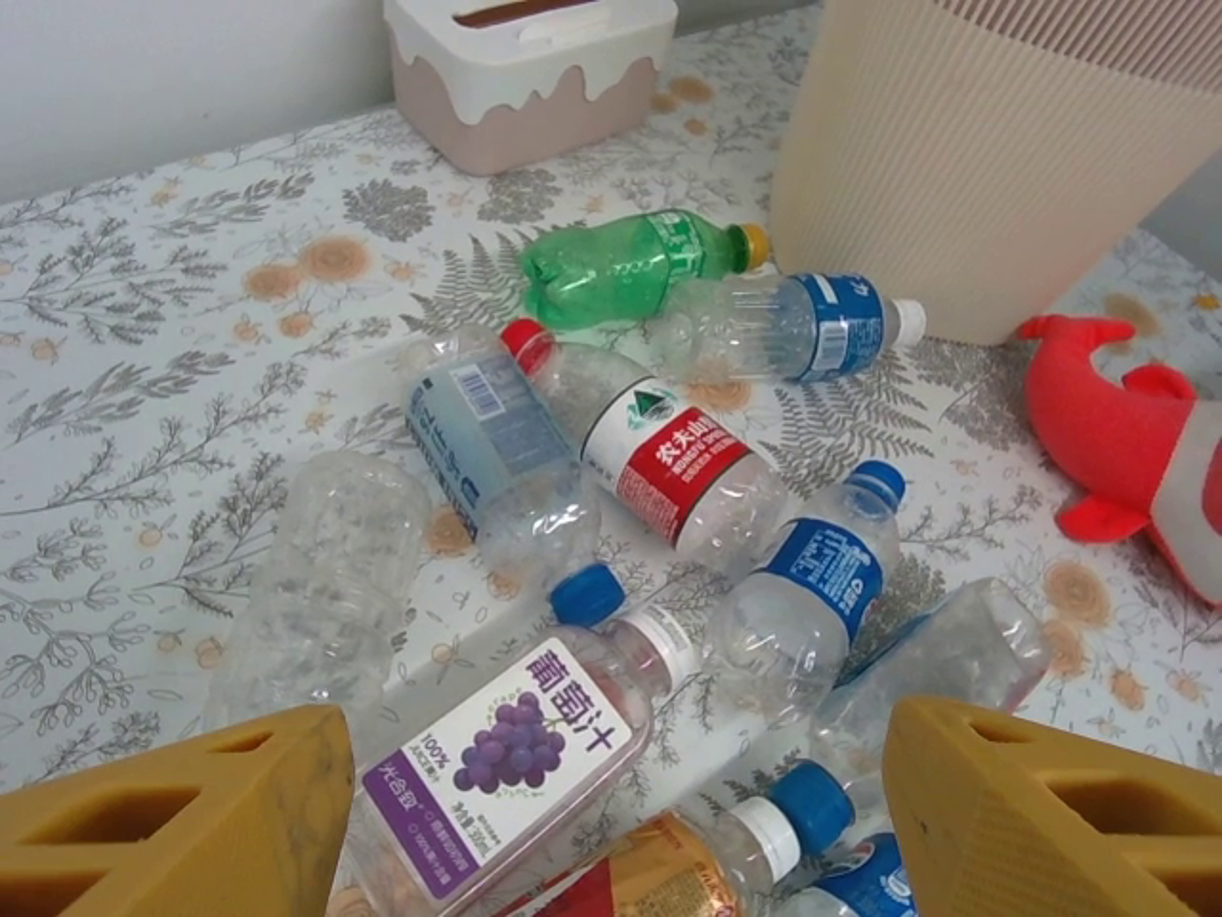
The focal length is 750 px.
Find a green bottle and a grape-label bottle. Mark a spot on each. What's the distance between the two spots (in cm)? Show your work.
Green bottle: at (631, 268), depth: about 43.7 cm
Grape-label bottle: at (506, 765), depth: about 28.7 cm
Gap across the image: about 23.4 cm
Depth gap = 43.7 - 28.7 = 15.0 cm
Distance = sqrt(gap across the image^2 + depth gap^2) = sqrt(23.4^2 + 15.0^2) = 27.8 cm
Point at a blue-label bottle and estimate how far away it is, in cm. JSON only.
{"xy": [802, 325], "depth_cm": 43.3}
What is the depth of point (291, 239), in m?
0.471
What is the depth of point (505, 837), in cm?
27.4
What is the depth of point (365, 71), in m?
0.580
